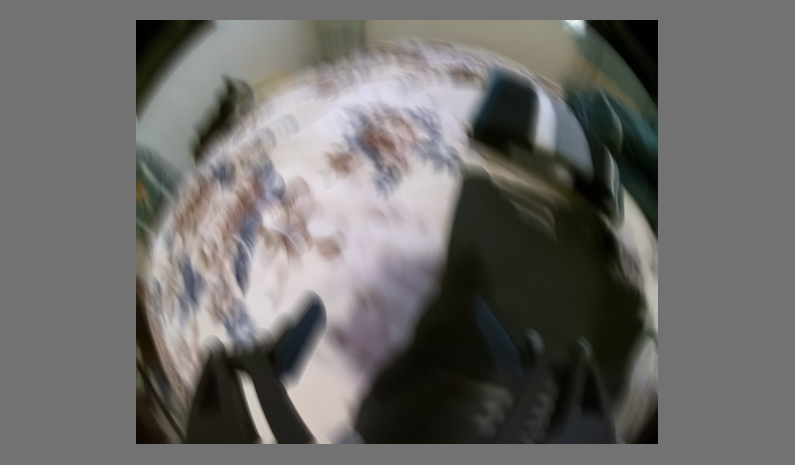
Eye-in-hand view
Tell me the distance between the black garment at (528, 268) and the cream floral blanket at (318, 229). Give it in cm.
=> 24.2 cm.
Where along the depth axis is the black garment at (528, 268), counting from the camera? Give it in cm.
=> 19.8 cm.
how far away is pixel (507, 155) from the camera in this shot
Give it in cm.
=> 23.0 cm.
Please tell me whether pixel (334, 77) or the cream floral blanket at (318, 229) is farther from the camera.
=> Pixel (334, 77).
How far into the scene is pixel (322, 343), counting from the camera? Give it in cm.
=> 15.9 cm.
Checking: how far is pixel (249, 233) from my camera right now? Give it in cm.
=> 20.5 cm.
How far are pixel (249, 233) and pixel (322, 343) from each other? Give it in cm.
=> 16.9 cm.
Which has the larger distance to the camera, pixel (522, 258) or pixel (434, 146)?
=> Pixel (434, 146).
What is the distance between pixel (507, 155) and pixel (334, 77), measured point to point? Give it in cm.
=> 55.3 cm.
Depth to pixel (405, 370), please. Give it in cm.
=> 14.9 cm.
